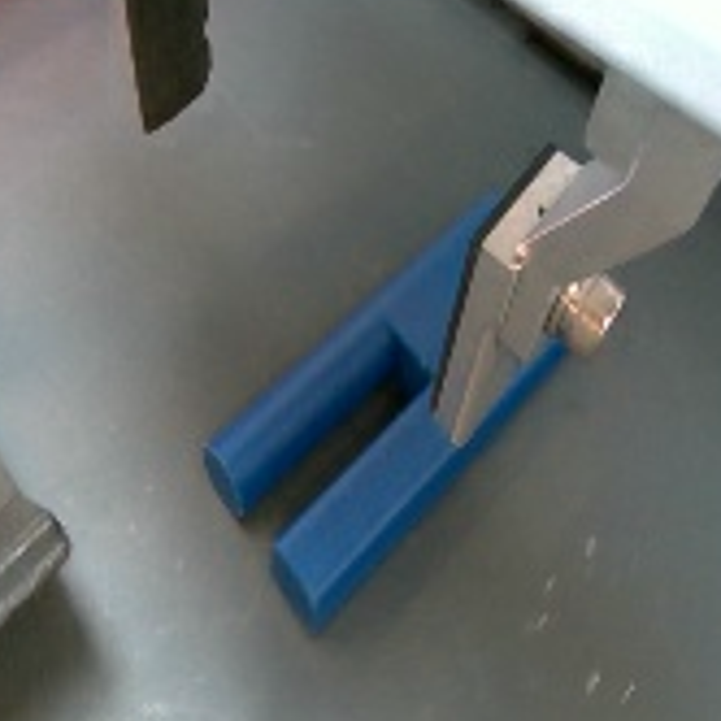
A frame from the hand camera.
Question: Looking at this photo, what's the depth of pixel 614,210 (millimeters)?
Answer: The camera is 101 millimeters from pixel 614,210.

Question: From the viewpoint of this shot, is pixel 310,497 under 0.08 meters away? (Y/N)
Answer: N

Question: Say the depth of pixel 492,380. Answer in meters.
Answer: Its depth is about 0.134 meters.

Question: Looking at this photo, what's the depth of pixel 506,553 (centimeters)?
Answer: It's about 16.3 centimeters away.

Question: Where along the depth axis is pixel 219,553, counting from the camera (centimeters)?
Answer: Around 15.2 centimeters.

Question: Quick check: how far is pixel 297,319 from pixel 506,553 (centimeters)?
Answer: They're about 6.9 centimeters apart.

